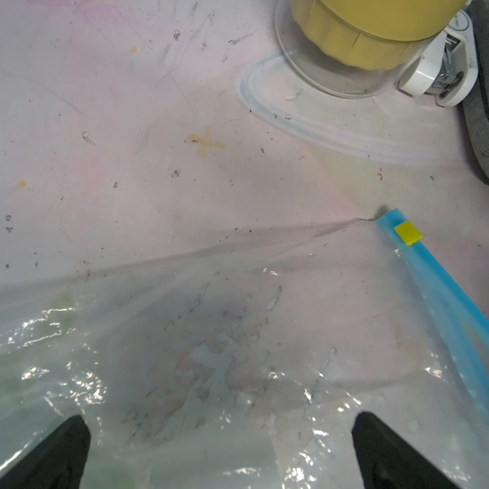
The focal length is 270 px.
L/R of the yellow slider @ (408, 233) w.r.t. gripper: right
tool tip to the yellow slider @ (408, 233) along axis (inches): 4.0
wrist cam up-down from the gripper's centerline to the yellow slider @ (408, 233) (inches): up: 1.0
